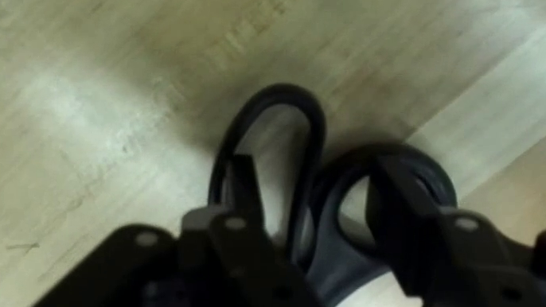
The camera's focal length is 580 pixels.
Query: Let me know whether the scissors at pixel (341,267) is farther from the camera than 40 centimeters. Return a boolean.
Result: false
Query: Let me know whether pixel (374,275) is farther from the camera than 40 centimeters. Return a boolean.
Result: false
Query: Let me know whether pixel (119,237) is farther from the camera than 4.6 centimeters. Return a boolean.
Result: true
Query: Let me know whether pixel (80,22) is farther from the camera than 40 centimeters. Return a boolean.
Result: false
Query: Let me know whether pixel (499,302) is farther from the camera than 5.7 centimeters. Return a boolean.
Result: true
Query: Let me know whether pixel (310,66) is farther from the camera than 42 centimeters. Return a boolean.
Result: false
